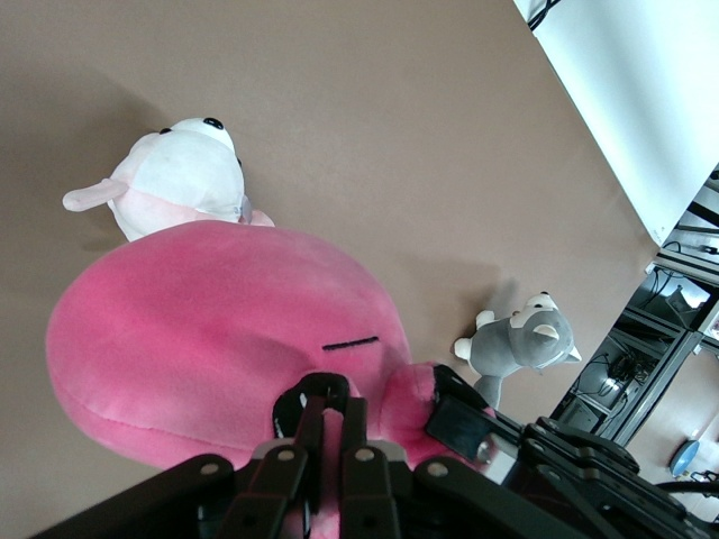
Pixel 192,490 is at a depth of 10.2 cm.
The 3D distance between pixel 130,317 and the pink toy near 203,326 comes to 3.2 cm.
A string stretched from pixel 221,396 to pixel 192,490 would measure 7.8 cm.
